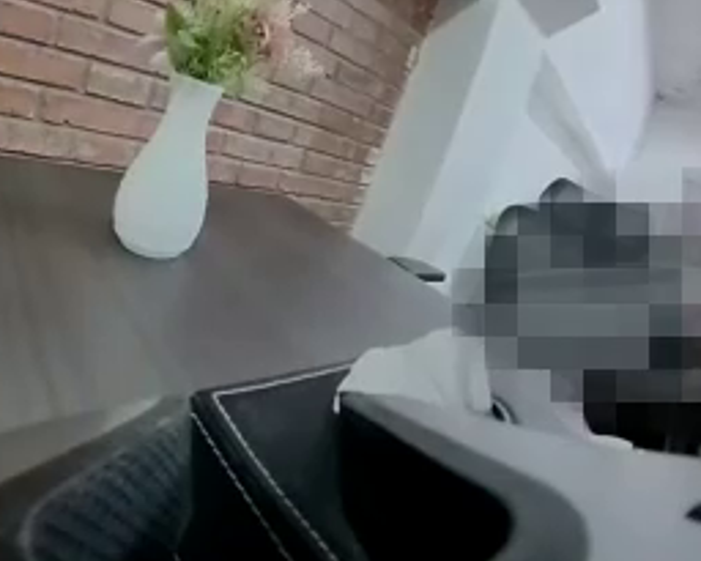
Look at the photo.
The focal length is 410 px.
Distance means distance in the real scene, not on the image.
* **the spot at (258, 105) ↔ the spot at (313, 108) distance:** 16 cm
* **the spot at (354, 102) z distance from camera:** 99 cm
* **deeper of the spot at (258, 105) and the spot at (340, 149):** The spot at (340, 149)
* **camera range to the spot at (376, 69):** 99 cm
